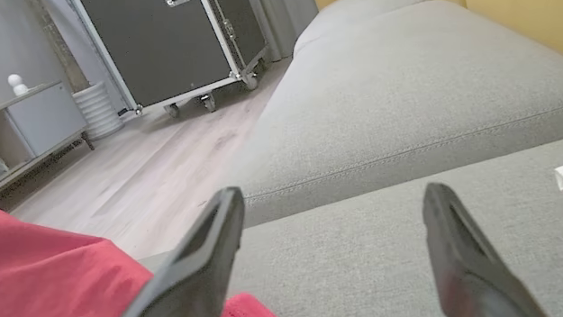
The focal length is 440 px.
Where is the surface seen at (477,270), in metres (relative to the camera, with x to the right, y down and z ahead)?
(0.039, 0.022, 0.084)

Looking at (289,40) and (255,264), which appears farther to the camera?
(289,40)

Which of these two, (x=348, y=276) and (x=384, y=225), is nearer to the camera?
(x=348, y=276)

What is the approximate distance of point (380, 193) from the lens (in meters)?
0.40

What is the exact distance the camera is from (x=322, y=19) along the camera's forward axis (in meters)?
2.08

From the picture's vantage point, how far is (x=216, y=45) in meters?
2.60

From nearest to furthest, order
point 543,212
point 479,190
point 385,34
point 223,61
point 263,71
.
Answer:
point 543,212 → point 479,190 → point 385,34 → point 223,61 → point 263,71

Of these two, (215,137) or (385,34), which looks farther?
(215,137)

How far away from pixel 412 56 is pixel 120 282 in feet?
2.21

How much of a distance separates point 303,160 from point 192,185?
1.20m

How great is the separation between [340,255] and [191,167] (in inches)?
66.08

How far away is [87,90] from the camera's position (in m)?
3.21

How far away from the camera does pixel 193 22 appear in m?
2.57

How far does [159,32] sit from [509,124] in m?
2.41

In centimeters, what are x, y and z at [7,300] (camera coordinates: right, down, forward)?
(-16.6, 8.6, 28.3)

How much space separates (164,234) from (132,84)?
62.26 inches

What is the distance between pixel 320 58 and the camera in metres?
1.13

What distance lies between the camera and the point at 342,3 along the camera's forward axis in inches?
89.60

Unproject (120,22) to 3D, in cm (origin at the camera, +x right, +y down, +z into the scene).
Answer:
(-90.8, -76.9, 263.4)

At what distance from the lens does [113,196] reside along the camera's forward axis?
6.575ft

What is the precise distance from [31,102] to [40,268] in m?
2.75

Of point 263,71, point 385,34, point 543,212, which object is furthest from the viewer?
point 263,71

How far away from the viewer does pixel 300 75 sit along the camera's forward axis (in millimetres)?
1045
